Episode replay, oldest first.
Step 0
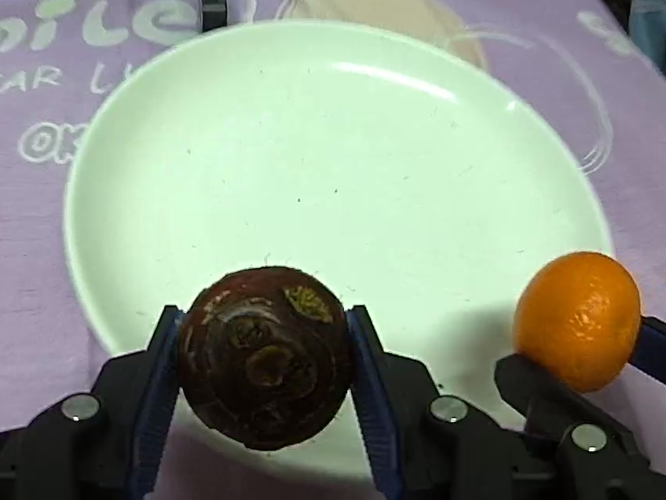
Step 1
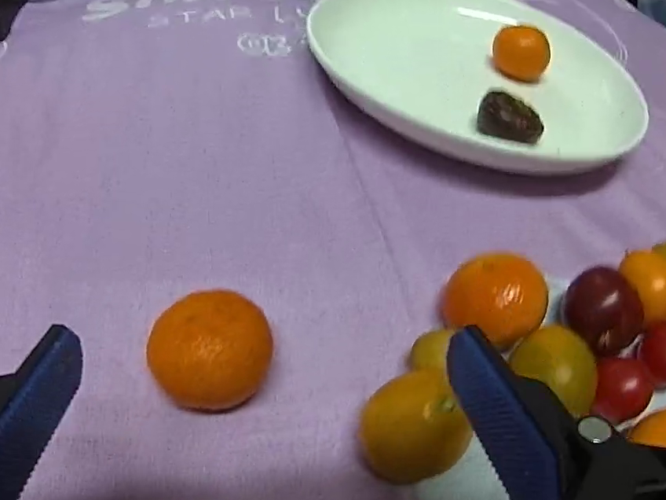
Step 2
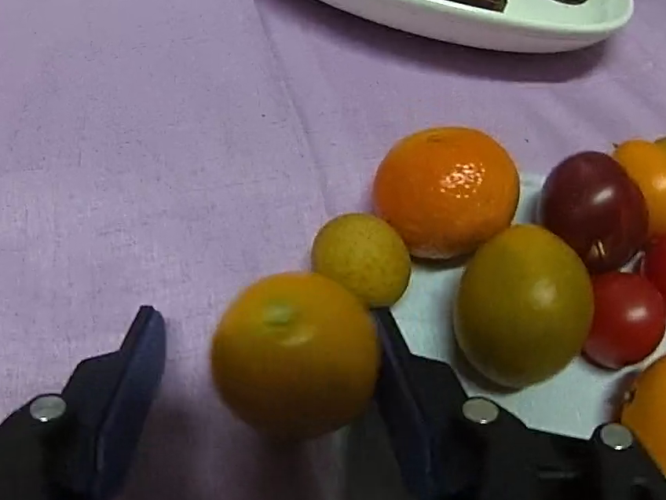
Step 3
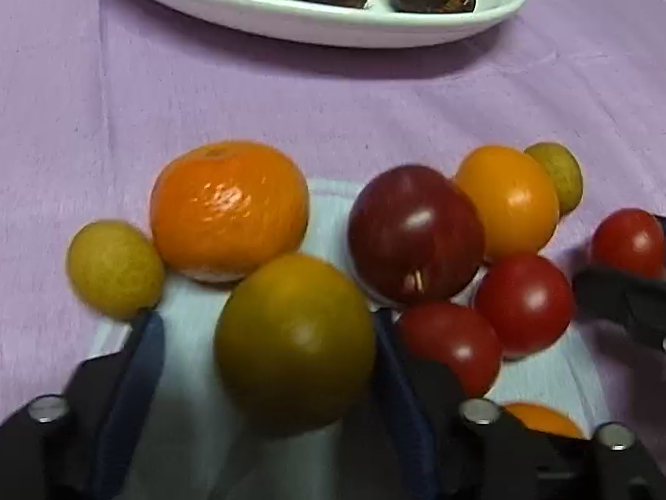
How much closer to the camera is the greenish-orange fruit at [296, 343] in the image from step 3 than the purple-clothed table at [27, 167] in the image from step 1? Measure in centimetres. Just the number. 15.8
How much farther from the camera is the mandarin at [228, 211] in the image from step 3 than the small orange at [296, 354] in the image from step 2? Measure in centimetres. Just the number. 2.7
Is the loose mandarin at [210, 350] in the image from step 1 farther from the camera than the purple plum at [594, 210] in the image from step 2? yes
